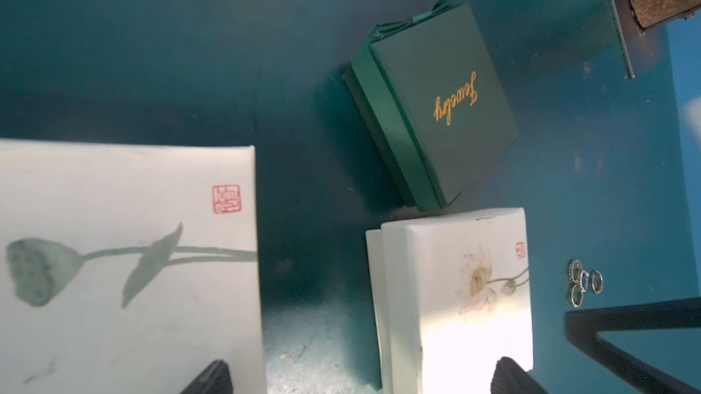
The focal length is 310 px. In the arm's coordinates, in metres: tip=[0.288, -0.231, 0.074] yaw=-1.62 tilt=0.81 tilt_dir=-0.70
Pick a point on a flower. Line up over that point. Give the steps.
Flower: at (480, 298)
Going straight down, the gripper lands at: (292, 314)
Gap right in the picture ≈ 0.077 m
Gap up in the picture ≈ 0.006 m
Picture right, in the arm's axes = (cos(yaw), sin(yaw)) = (cos(-1.62), sin(-1.62)) = (-0.049, -0.999)
Picture up, in the arm's axes = (-sin(yaw), cos(yaw)) = (0.999, -0.049)
Move = gap right · picture right + gap up · picture up = 0.077 · (-0.049, -0.999) + 0.006 · (0.999, -0.049) = (0.002, -0.077) m
Target = tip + move = (0.288, -0.231) + (0.002, -0.077) = (0.290, -0.308) m
Distance to move = √(0.002² + (-0.077)²) = 0.077 m
Lined up before moving (within 0.02 m)? 0.077 ≥ 0.02, so no
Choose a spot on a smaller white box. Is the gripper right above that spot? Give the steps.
Smaller white box: at (449, 265)
Going straight down, the gripper lands at: (292, 314)
Gap right in the picture ≈ 0.056 m
Gap up in the picture ≈ 0.021 m
Picture right, in the arm's axes = (cos(yaw), sin(yaw)) = (cos(-1.62), sin(-1.62)) = (-0.049, -0.999)
Picture up, in the arm's axes = (-sin(yaw), cos(yaw)) = (0.999, -0.049)
Move = gap right · picture right + gap up · picture up = 0.056 · (-0.049, -0.999) + 0.021 · (0.999, -0.049) = (0.018, -0.057) m
Target = tip + move = (0.288, -0.231) + (0.018, -0.057) = (0.306, -0.288) m
Distance to move = √(0.018² + (-0.057)²) = 0.060 m
Lined up (within 0.02 m)? 0.060 ≥ 0.02, so no
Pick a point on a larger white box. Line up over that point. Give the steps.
Larger white box: at (89, 279)
Going straight down, the gripper lands at: (292, 314)
Gap right in the picture ≈ -0.069 m
Gap up in the picture ≈ 0.024 m
Picture right, in the arm's axes = (cos(yaw), sin(yaw)) = (cos(-1.62), sin(-1.62)) = (-0.049, -0.999)
Picture up, in the arm's axes = (-sin(yaw), cos(yaw)) = (0.999, -0.049)
Move = gap right · picture right + gap up · picture up = -0.069 · (-0.049, -0.999) + 0.024 · (0.999, -0.049) = (0.027, 0.068) m
Target = tip + move = (0.288, -0.231) + (0.027, 0.068) = (0.315, -0.163) m
Distance to move = √(0.027² + 0.068²) = 0.073 m
Lined up before moving (within 0.02 m)? 0.073 ≥ 0.02, so no
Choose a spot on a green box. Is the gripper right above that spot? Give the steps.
Green box: at (421, 76)
Going straight down, the gripper lands at: (292, 314)
Gap right in the picture ≈ 0.049 m
Gap up in the picture ≈ 0.107 m
Picture right, in the arm's axes = (cos(yaw), sin(yaw)) = (cos(-1.62), sin(-1.62)) = (-0.049, -0.999)
Picture up, in the arm's axes = (-sin(yaw), cos(yaw)) = (0.999, -0.049)
Move = gap right · picture right + gap up · picture up = 0.049 · (-0.049, -0.999) + 0.107 · (0.999, -0.049) = (0.104, -0.054) m
Target = tip + move = (0.288, -0.231) + (0.104, -0.054) = (0.392, -0.285) m
Distance to move = √(0.104² + (-0.054)²) = 0.117 m
Lined up (within 0.02 m)? 0.117 ≥ 0.02, so no
